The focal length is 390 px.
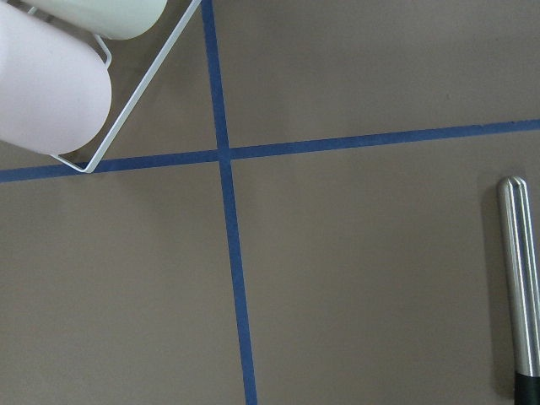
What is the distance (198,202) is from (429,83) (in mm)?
231

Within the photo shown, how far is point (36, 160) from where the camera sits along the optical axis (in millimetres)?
326

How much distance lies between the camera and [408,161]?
35.0cm

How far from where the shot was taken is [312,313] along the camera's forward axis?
1.133ft

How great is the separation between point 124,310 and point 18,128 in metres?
0.185

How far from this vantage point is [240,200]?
1.114ft

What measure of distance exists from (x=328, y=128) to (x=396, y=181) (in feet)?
0.254

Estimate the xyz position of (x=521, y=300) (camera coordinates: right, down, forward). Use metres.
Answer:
(0.221, 0.085, 0.344)

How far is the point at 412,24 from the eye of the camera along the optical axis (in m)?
0.349

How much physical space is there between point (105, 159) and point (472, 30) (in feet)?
1.127

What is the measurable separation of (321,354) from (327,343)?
0.037ft

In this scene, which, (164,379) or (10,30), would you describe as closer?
(10,30)

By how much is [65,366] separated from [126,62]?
262 mm

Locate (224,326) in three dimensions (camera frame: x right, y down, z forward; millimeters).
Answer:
(-40, 105, 340)

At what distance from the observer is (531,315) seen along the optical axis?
1.124ft

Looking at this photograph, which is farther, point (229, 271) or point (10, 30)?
point (229, 271)

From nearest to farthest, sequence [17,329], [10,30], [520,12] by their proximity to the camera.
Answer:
[10,30] < [17,329] < [520,12]

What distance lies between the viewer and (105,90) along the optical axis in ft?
0.780

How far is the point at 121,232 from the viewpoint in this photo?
0.332m

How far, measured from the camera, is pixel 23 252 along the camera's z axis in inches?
12.83

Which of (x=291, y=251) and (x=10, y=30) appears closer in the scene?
(x=10, y=30)

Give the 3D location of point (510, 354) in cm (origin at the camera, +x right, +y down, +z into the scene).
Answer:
(22.1, 13.8, 35.9)

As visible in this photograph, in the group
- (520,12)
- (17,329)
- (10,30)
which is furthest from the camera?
(520,12)
